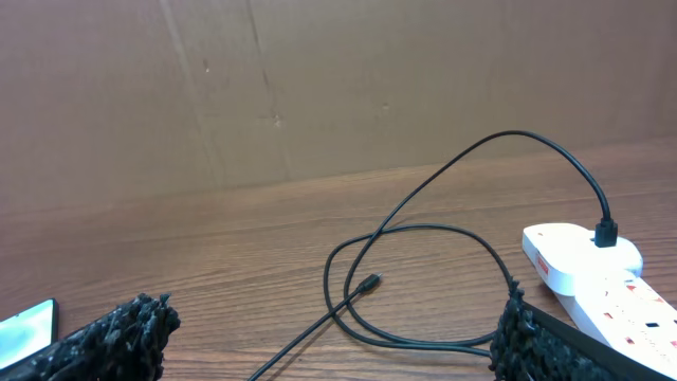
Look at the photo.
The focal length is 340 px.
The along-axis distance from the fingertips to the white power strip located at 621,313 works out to 0.123 metres.
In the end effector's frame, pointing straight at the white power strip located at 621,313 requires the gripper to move down.
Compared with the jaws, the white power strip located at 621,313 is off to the right.
